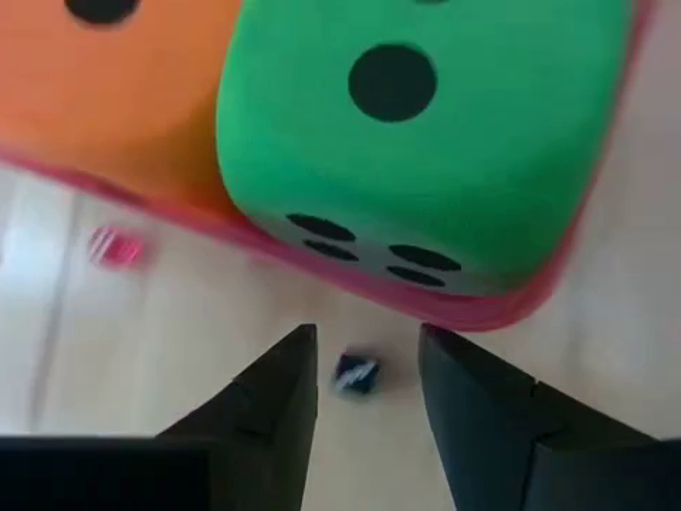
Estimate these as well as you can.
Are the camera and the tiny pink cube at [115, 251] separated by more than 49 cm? nope
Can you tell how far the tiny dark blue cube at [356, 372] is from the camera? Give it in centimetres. 16.1 cm from the camera.
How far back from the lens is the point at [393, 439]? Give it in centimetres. It's about 15.8 cm away.
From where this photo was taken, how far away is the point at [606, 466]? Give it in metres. Close to 0.047 m.
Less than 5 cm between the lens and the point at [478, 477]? nope
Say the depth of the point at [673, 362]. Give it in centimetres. Somewhere near 14.2 cm.
